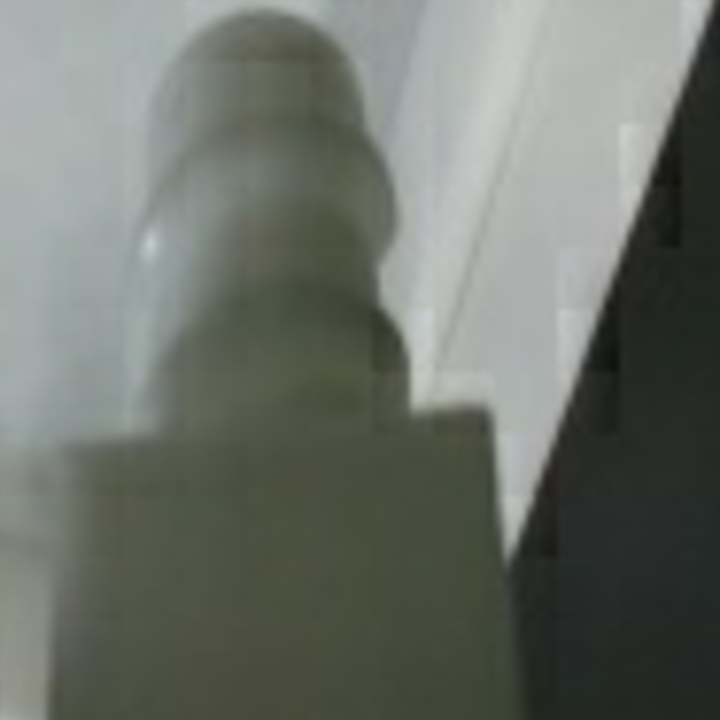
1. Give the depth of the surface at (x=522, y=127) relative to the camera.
Approximately 0.178 m.
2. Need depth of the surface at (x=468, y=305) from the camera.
Approximately 0.190 m.
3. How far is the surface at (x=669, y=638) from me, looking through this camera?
Approximately 0.269 m.
